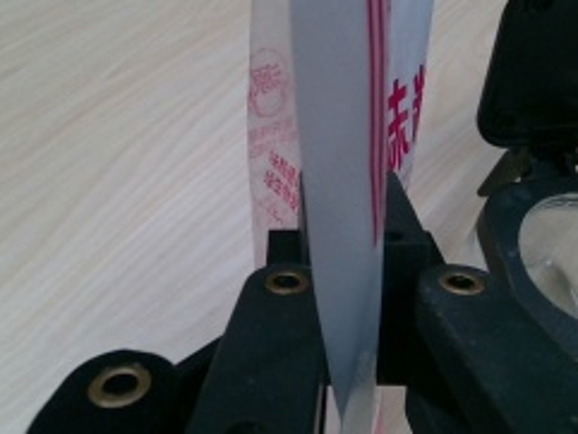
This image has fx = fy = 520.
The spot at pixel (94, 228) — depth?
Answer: 11.8 in.
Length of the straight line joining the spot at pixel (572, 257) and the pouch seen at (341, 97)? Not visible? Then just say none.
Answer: 10.1 in.
